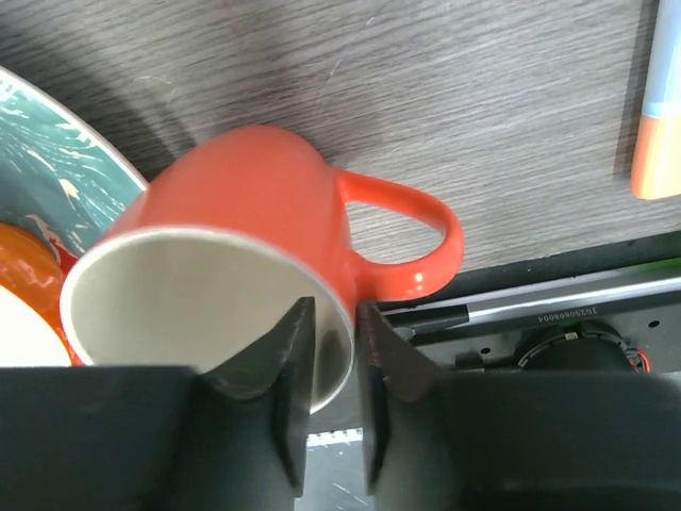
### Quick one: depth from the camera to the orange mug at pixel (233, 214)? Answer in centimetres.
10.5

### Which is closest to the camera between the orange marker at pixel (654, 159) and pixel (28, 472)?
pixel (28, 472)

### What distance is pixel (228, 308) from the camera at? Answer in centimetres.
16.7

